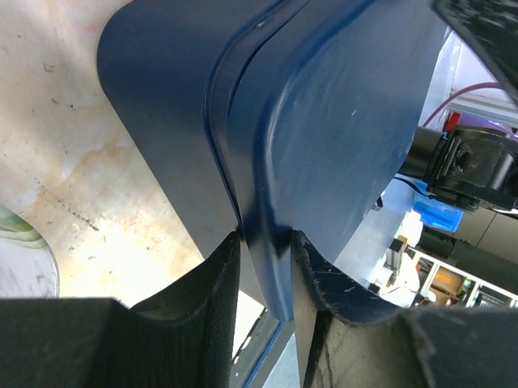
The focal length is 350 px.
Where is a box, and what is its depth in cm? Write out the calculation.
Position in the image: (449, 280)
Edge pixels: (436, 276), (461, 287)
Apparent span = √((461 − 436)² + (287 − 276)²) = 27 px
Actual span ≈ 25.3 cm
Distance from the camera = focal length × actual span ÷ apparent span = 350 × 25.3 ÷ 27 = 328.0 cm
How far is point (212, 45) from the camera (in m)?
0.097
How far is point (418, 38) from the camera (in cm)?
17.3
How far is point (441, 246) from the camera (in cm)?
415.0
